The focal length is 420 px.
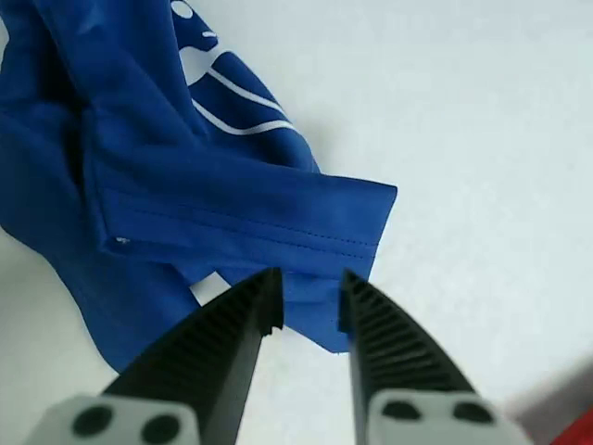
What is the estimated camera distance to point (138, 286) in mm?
177

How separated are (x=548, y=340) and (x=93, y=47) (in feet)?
0.940

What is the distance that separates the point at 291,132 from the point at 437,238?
0.351ft

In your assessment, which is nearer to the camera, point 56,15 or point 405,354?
point 405,354

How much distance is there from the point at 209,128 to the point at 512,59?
193 mm

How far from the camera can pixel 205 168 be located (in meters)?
0.165

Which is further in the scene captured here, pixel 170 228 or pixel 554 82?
pixel 554 82

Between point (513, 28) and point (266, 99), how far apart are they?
0.571ft

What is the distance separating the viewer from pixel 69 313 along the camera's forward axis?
0.639 ft

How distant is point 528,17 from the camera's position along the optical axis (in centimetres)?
26.5

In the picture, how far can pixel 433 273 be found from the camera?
23.8 centimetres

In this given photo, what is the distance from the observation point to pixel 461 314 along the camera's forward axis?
0.241 meters

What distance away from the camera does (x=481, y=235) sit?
247 millimetres

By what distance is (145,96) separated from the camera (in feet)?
0.562

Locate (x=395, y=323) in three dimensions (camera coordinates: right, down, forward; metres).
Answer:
(0.026, 0.026, 0.105)

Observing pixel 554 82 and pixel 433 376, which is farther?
pixel 554 82

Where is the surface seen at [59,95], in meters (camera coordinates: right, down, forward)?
(-0.105, -0.055, 0.192)

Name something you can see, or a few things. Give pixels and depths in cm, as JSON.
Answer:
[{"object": "stitched hem", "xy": [279, 232], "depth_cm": 17.0}]
